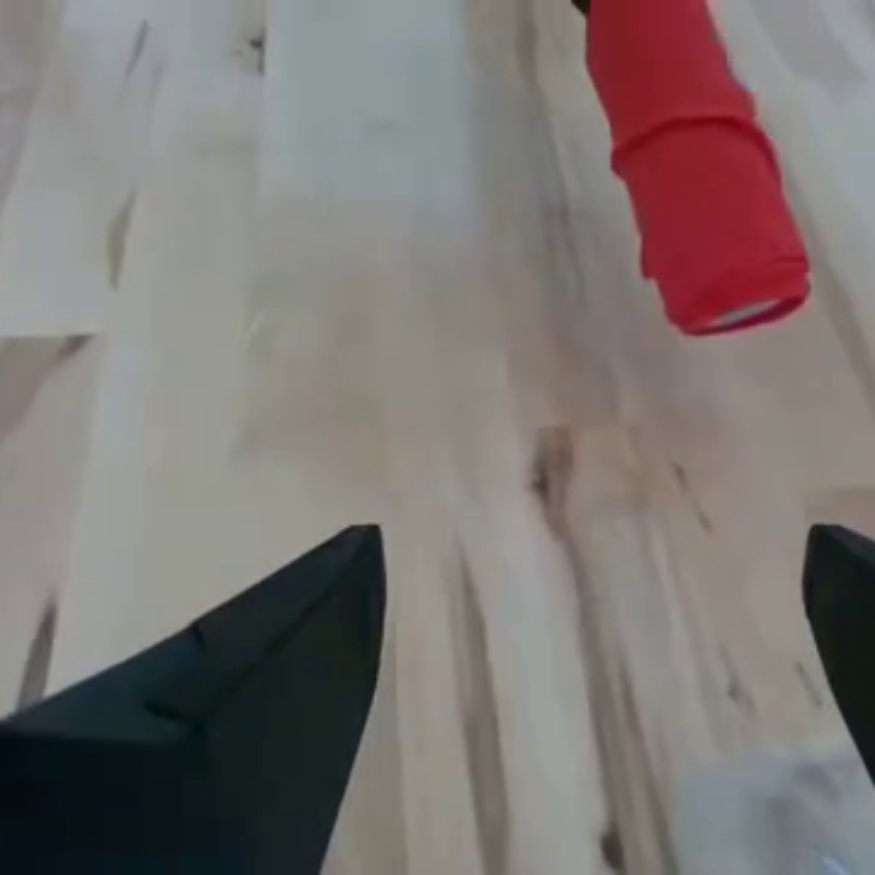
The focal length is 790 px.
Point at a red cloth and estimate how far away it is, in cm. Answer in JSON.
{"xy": [723, 256], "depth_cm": 21.9}
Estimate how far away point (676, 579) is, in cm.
24.0
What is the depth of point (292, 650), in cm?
7.1
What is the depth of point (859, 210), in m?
0.352
